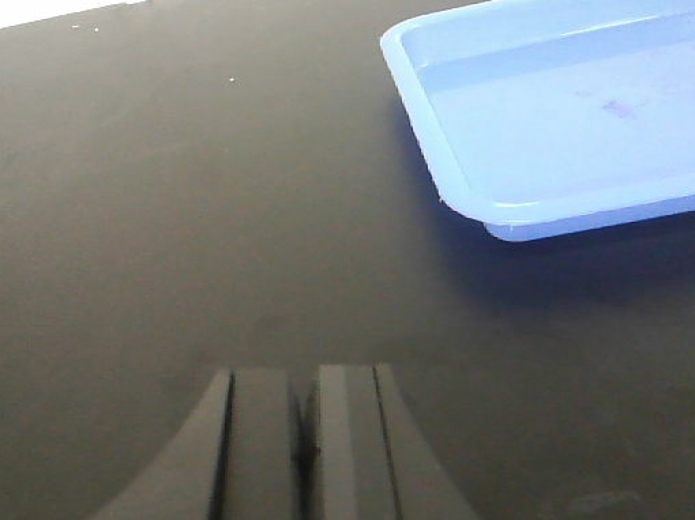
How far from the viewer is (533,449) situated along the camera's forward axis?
24.3cm

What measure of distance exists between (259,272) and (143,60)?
0.36 metres

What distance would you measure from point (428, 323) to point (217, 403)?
20.3 centimetres

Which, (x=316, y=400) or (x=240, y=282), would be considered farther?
(x=240, y=282)

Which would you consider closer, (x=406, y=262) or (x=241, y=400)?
(x=241, y=400)

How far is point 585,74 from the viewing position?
0.44 metres

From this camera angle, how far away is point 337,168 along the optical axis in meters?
0.41

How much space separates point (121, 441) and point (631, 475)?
0.622 feet

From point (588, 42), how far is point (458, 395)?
0.31 metres

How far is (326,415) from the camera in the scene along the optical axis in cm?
9.6

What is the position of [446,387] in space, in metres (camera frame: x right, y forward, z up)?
(0.039, 0.269, -0.050)

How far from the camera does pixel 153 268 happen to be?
356 mm

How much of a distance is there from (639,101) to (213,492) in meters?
0.39

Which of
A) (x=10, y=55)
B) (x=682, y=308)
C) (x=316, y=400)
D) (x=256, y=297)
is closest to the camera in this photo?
(x=316, y=400)

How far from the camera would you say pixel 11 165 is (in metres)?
0.48

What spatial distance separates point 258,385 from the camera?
10.4 cm

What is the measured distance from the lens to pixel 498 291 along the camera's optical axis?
0.30 metres

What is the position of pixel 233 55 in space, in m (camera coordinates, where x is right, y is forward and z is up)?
(-0.099, 0.576, 0.179)

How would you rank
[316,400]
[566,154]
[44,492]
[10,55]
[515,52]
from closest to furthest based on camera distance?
[316,400] → [44,492] → [566,154] → [515,52] → [10,55]

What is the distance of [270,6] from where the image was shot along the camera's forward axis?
2.163ft

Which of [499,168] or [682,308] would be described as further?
[499,168]

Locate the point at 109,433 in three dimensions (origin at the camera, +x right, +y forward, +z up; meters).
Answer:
(-0.098, 0.275, -0.072)

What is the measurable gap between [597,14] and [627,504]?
14.50 inches
